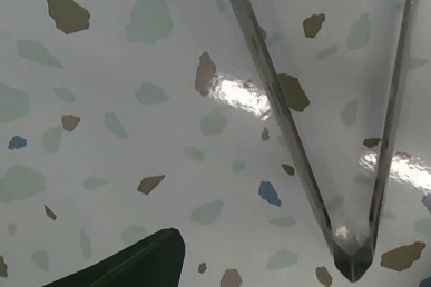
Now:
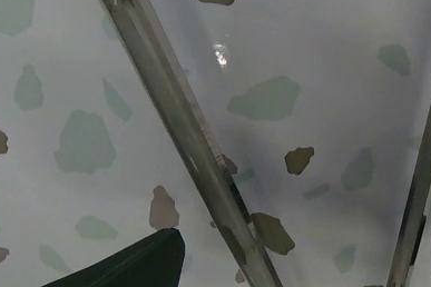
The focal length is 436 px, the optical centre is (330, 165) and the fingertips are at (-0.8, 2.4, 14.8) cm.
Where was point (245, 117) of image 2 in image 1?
out of view
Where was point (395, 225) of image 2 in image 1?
[387, 80]
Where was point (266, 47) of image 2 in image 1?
out of view
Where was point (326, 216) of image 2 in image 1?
[335, 74]
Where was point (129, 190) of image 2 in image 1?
[181, 58]
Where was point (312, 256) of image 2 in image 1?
[323, 111]
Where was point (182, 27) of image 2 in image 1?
out of view
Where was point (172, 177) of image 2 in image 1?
[215, 45]
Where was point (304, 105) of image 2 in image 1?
out of view
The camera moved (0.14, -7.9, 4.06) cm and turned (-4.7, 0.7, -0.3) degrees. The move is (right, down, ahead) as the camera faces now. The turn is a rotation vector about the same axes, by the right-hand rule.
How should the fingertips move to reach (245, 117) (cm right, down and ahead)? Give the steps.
Match in image 1: out of view, so can't triangulate
Depth ~ 14.7 cm
Right of the camera = (x - centre x) * depth / focal length = (245 - 330) * 14.7 / 436 = -2.9 cm
Down from the camera = (y - centre y) * depth / focal length = (117 - 165) * 14.7 / 436 = -1.6 cm
Offset = (right, down, depth) - fingertips = (-2.9, -1.6, 14.7) - (-0.8, 2.4, 14.8) = (-2.1, -4.0, -0.1) cm
Would closing now pinch that exact spot? no
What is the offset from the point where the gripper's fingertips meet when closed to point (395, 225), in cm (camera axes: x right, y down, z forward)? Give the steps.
Match in image 1: (387, 80)
Lens distortion: small
Without the rotation = (387, 80) rotated by (4.7, -0.7, 0.3) degrees = (383, 43)
Parallax in y = 43 - 225 = -182 px
Pixels from centre = 43 - 165 = -122 px
Depth = (focal length * move down - pixels from centre * move ahead) / parallax = (436 * (-7.9) - (-122) * 4.06) / (-182) = (-3444.4 - (-495.32)) / (-182) = -2949.08 / (-182) = 16.2 cm
Right of the camera = (x - centre x) * depth / focal length = (395 - 330) * 16.2 / 436 = 2.4 cm
Down from the camera = (y - centre y) * depth / focal length = (225 - 165) * 16.2 / 436 = 2.2 cm
Offset = (right, down, depth) - fingertips = (2.4, 2.2, 16.2) - (-0.8, 2.4, 14.8) = (3.2, -0.2, 1.4) cm
Would closing now pinch that exact spot? maybe
